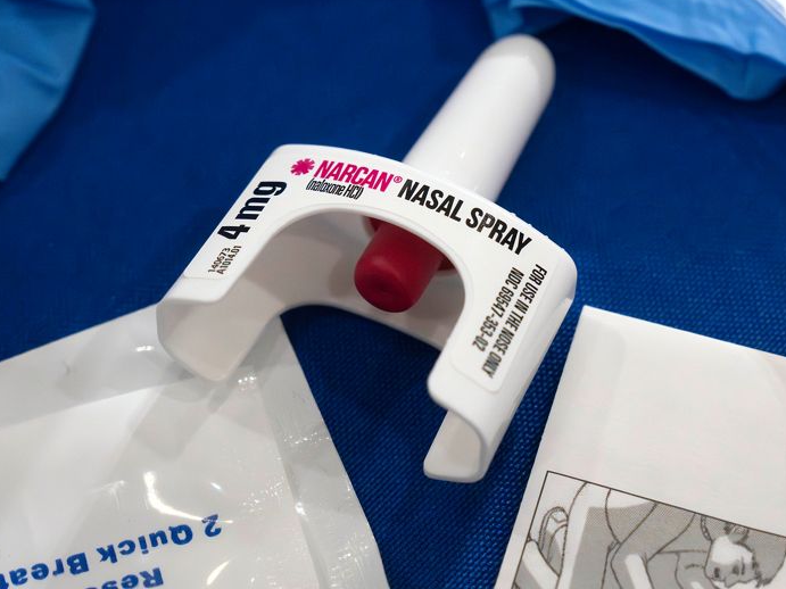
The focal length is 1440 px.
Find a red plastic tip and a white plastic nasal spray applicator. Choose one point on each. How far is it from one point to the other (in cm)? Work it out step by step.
Red plastic tip: pixel (396, 268), depth ≈ 17.5 cm
White plastic nasal spray applicator: pixel (397, 258), depth ≈ 17.6 cm
Difference across the image ≈ 0.1 cm
Depth difference = 17.6 − 17.5 = 0.1 cm
Total distance = √(difference across the image² + depth difference²) = √(0.1² + 0.1²) = 0.1 cm
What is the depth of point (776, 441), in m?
0.18
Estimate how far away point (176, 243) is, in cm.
20.5
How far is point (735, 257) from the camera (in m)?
0.20
